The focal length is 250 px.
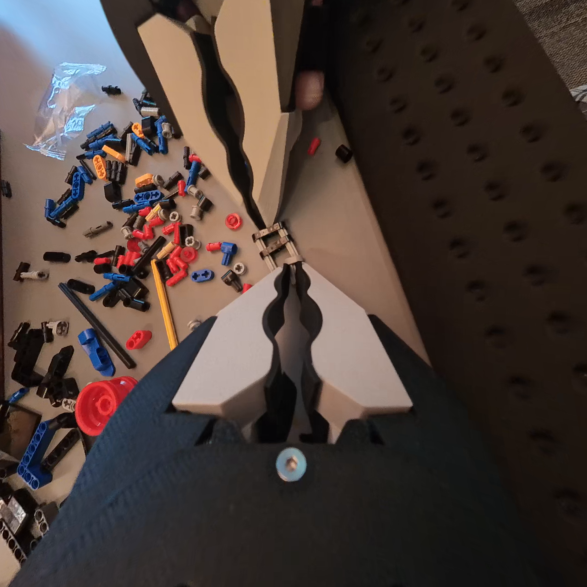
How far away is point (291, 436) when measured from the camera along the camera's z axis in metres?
0.14

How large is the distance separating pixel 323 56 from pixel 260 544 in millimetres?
173

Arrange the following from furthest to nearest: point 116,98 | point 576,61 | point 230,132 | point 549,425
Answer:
point 576,61
point 116,98
point 230,132
point 549,425

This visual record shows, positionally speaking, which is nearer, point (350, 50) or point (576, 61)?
point (350, 50)

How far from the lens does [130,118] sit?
20.5cm

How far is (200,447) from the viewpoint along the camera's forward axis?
5.2 cm

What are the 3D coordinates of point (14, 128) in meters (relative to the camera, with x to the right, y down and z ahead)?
(-0.268, -0.158, 0.237)

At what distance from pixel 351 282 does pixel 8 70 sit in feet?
1.34

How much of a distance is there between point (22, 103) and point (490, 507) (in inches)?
16.64

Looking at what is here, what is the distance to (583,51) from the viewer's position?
2.589 feet

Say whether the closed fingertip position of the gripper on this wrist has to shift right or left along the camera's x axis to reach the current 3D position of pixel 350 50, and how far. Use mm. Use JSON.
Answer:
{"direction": "right", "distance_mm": 34}

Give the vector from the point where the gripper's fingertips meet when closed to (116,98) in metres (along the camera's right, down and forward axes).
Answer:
(-0.152, -0.152, 0.060)

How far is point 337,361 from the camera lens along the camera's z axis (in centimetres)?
7.6

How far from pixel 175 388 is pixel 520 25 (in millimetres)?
227

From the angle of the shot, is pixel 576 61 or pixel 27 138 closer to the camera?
pixel 27 138

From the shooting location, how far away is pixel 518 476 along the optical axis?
10.1cm

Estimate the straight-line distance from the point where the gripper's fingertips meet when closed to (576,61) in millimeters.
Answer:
1327

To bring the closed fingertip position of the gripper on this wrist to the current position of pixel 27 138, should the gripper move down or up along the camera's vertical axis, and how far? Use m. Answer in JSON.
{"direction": "up", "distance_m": 0.130}

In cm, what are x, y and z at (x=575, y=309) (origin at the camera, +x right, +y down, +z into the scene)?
(11.8, 0.7, 10.3)

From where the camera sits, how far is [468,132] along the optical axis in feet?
0.41

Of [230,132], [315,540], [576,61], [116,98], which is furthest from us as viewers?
[576,61]

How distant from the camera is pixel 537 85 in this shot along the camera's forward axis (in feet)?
0.39

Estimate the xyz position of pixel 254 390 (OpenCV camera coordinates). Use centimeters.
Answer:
(-1.1, 2.7, 6.8)

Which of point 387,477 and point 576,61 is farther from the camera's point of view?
point 576,61

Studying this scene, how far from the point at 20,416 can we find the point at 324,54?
0.31m

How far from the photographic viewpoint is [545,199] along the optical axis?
4.39 inches

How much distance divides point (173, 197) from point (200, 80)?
0.09m
